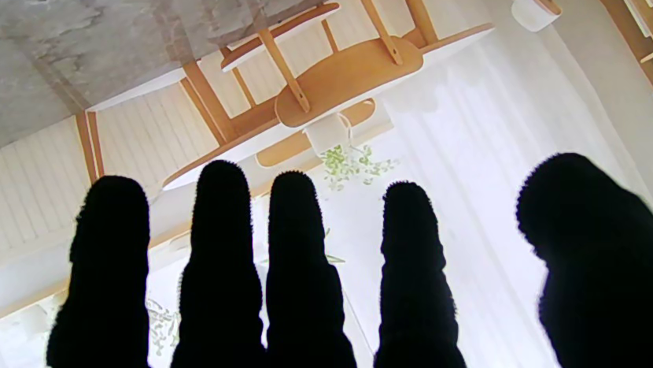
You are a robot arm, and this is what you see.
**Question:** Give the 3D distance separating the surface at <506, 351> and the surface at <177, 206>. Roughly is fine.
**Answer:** They're about 385 millimetres apart.

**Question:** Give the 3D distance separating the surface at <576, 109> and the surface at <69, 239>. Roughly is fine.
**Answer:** They're about 586 millimetres apart.

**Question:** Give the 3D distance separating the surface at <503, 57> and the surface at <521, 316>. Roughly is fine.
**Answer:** They're about 282 millimetres apart.

